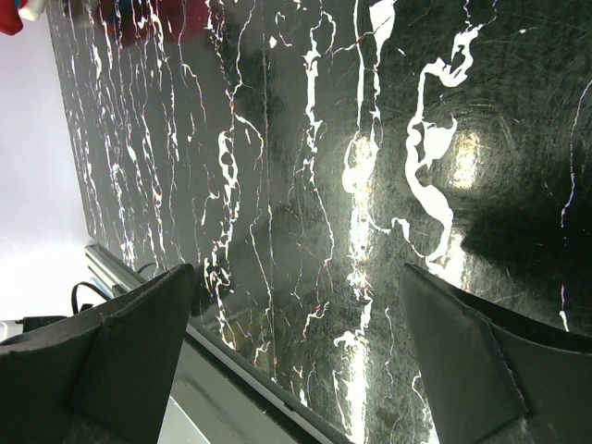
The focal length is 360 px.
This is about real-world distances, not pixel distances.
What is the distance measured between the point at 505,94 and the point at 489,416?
112mm

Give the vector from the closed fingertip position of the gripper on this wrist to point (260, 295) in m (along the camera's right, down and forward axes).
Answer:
(-0.030, 0.036, 0.142)

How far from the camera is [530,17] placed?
12.5 cm

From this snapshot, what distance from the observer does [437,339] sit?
0.364 ft

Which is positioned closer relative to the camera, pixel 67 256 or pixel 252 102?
pixel 252 102

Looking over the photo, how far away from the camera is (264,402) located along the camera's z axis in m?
0.331

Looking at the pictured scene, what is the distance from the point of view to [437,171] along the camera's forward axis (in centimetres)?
16.1

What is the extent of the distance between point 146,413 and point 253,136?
0.626ft

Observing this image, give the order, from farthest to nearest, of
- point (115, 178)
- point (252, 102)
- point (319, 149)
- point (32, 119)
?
point (32, 119) > point (115, 178) > point (252, 102) > point (319, 149)

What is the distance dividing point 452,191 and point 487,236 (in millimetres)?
24

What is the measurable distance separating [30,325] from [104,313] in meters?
0.466

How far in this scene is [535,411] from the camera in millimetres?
66

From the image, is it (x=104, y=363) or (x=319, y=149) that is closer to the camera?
(x=104, y=363)

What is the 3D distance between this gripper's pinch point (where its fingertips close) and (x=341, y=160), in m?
0.079

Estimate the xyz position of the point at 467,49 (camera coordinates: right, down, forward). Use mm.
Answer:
(66, -70, 141)

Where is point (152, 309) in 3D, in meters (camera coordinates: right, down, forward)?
(-0.044, 0.025, 0.108)

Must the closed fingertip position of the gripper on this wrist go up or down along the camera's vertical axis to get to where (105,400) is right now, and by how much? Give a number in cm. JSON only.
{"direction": "down", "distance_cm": 2.1}

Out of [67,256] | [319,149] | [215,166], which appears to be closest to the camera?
[319,149]

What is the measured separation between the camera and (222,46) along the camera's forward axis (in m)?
0.259

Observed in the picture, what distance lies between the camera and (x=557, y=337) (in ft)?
0.245

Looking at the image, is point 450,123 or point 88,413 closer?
point 88,413

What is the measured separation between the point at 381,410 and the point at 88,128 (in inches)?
22.65

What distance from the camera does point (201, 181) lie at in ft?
1.066

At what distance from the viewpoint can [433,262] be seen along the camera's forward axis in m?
0.172

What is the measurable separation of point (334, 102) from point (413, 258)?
0.093 meters

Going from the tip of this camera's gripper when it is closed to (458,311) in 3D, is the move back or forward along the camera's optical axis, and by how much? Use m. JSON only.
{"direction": "back", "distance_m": 0.053}

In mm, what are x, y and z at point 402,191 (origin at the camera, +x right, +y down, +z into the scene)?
(50, -17, 176)
